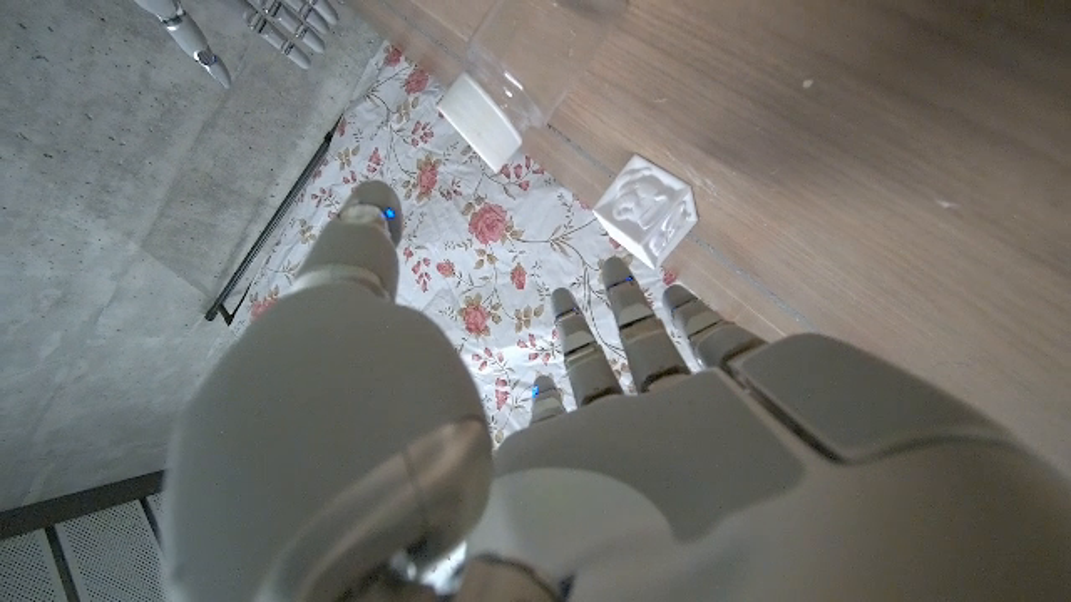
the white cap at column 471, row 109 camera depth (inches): 6
